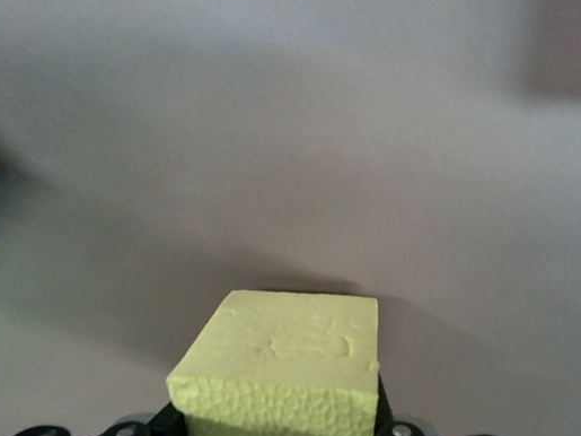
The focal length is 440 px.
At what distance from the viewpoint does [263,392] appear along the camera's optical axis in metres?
0.116

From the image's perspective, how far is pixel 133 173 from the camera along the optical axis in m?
0.185

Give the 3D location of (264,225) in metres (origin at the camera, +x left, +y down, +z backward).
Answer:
(0.010, 0.003, -0.181)

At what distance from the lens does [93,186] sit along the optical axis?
191 millimetres

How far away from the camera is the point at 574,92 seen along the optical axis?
0.462 feet

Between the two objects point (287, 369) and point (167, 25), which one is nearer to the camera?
point (287, 369)

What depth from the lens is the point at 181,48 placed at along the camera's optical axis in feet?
0.539

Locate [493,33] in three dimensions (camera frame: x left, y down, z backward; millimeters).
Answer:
(-66, -60, -141)

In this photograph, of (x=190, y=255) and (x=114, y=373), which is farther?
(x=114, y=373)

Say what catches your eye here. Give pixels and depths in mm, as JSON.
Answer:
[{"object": "yellow block", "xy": [279, 400], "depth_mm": 116}]

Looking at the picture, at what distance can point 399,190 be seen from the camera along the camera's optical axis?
164mm

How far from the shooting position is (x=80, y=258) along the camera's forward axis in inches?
8.07

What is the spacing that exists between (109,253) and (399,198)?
0.130 metres

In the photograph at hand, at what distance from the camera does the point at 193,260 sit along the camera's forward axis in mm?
193

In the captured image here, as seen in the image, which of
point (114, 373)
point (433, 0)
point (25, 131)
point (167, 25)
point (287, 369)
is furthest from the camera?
point (114, 373)

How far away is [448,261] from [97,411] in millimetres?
201

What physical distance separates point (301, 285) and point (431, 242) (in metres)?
0.057

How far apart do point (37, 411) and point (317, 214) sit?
0.663 ft
